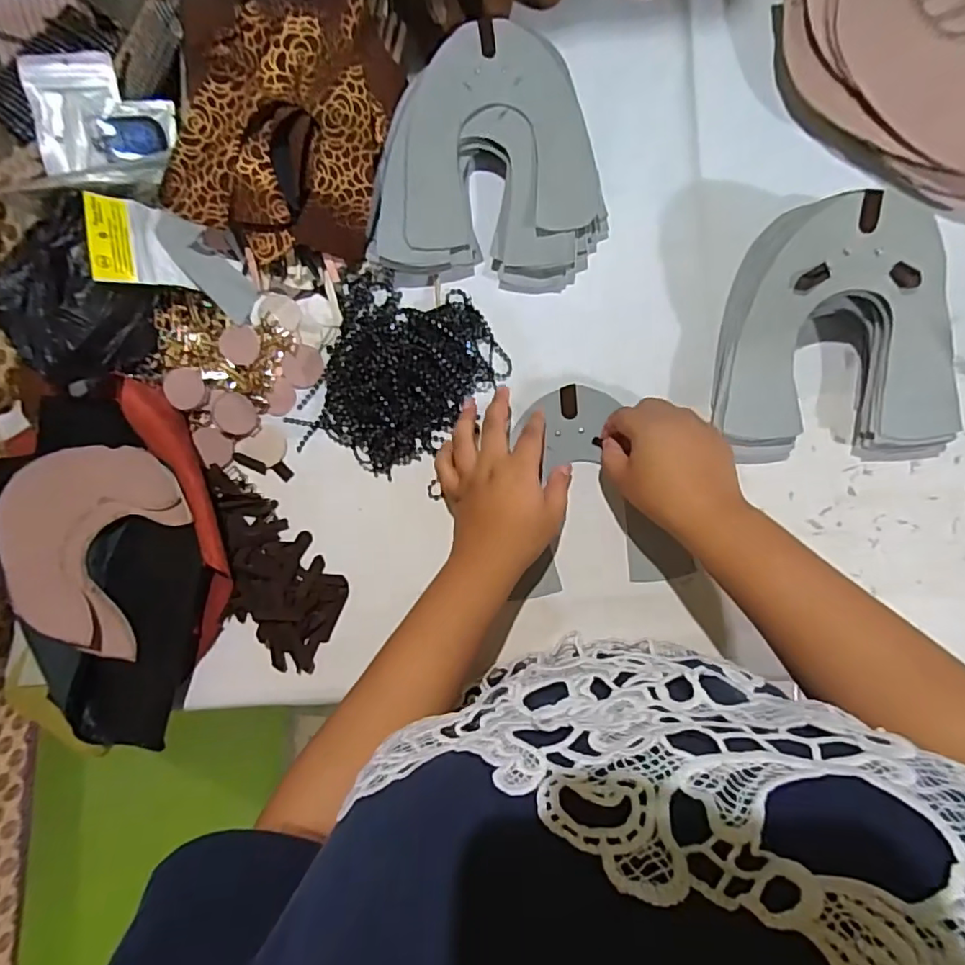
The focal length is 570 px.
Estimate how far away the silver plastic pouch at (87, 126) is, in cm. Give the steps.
Endpoints: (32, 118), (176, 119)
True span ~ 12.1 cm
Span in pixels = sqrt((176 - 32)**2 + (119 - 118)**2) = 144 px
Depth = focal length * true span / span in pixels = 570 * 12.1 / 144 = 47.9 cm
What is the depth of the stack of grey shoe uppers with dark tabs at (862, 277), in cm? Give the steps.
Endpoints: (861, 189), (861, 457)
True span ~ 19.2 cm
Span in pixels = 457 - 189 = 268 px
Depth = focal length * true span / span in pixels = 570 * 19.2 / 268 = 40.8 cm
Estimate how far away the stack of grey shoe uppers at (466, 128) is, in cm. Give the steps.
Endpoints: (504, 19), (504, 288)
True span ~ 21.8 cm
Span in pixels = 288 - 19 = 269 px
Depth = focal length * true span / span in pixels = 570 * 21.8 / 269 = 46.2 cm
